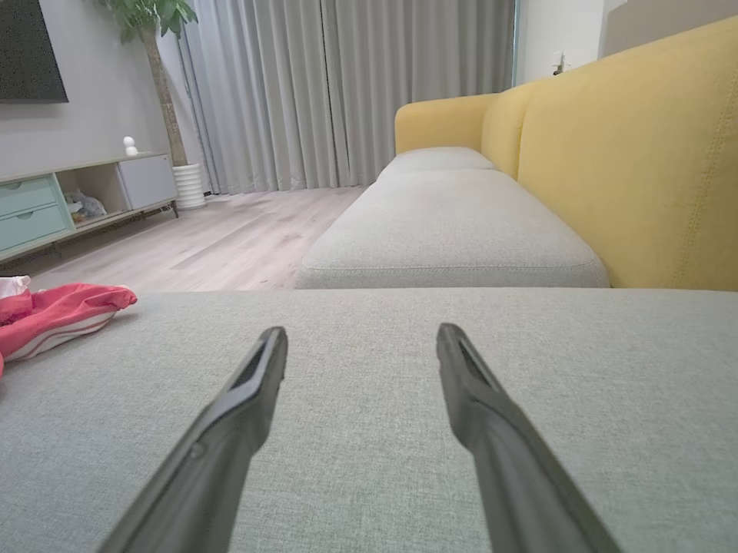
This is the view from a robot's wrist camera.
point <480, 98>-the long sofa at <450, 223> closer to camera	The long sofa at <450, 223>.
